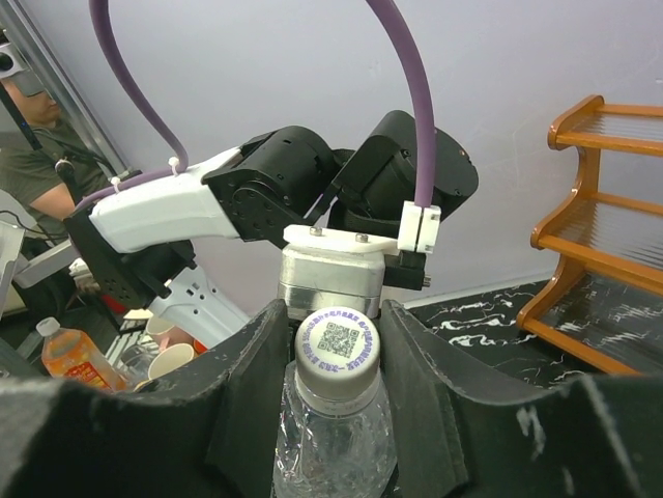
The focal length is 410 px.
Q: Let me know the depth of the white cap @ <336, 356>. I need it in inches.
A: 5.3 inches
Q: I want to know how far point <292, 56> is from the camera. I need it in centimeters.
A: 57.8 centimeters
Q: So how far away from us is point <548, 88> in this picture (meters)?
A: 0.585 meters
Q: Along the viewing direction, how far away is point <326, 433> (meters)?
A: 0.146 meters
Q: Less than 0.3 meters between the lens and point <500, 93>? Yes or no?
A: no
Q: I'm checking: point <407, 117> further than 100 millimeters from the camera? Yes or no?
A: yes
